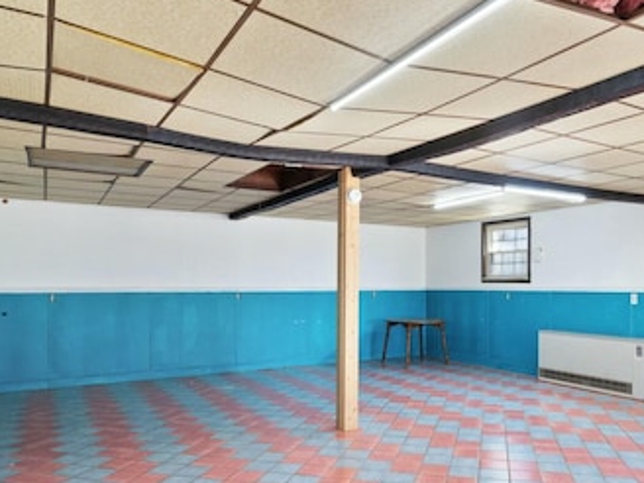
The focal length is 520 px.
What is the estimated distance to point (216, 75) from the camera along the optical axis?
121 inches

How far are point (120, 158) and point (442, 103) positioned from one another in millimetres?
3108

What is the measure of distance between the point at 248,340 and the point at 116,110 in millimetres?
5496

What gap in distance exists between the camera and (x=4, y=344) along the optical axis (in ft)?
23.5

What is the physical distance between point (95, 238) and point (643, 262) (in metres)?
7.62

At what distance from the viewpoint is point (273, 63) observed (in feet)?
9.43

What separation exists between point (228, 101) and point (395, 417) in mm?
3680

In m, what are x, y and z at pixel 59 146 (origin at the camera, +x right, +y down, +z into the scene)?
(-2.18, -0.78, 4.68)

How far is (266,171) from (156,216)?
2.59 metres

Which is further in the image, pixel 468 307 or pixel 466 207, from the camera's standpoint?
pixel 468 307

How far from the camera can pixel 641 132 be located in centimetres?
383

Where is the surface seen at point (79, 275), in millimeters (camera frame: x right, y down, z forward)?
(-3400, 528, 7722)

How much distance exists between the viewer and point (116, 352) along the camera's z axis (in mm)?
7769

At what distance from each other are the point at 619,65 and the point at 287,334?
23.2 feet

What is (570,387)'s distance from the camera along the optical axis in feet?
22.3

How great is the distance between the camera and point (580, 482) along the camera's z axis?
3.51 metres

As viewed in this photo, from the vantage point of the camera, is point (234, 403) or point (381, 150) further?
point (234, 403)

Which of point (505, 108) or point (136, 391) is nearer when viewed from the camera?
point (505, 108)

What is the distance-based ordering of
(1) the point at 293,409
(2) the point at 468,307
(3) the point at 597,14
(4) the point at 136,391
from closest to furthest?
1. (3) the point at 597,14
2. (1) the point at 293,409
3. (4) the point at 136,391
4. (2) the point at 468,307

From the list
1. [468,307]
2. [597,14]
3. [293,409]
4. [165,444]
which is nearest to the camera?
[597,14]

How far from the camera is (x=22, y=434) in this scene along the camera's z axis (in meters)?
5.11

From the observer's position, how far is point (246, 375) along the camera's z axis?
812 cm

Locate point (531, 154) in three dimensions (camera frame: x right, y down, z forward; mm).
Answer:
(1898, -772, 4587)
